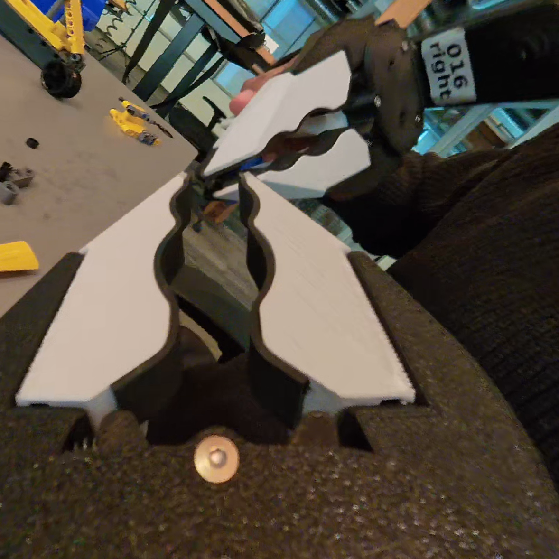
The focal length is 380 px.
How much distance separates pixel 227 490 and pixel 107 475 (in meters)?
0.016

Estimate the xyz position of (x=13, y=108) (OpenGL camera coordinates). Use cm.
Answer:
(-19.1, 12.2, -22.9)

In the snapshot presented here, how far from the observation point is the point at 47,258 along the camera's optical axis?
164 millimetres

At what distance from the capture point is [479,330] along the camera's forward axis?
0.683ft

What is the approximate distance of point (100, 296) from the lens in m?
0.079

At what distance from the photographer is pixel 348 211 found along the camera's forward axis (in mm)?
385

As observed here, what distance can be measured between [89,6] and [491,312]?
68.6cm

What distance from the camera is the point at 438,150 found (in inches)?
149.57

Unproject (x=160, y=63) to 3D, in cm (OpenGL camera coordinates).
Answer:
(-53.6, 96.9, -150.9)

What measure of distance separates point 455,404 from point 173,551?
49 millimetres

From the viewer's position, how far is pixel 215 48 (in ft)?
7.399

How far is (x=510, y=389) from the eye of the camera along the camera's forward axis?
0.182 metres

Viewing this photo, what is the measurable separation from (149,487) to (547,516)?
5.2 cm

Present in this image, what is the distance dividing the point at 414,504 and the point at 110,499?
38 mm

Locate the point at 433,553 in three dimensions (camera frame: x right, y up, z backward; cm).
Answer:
(1.6, -3.0, -5.3)

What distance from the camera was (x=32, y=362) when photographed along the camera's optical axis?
0.215ft

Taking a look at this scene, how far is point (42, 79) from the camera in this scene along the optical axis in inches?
11.57
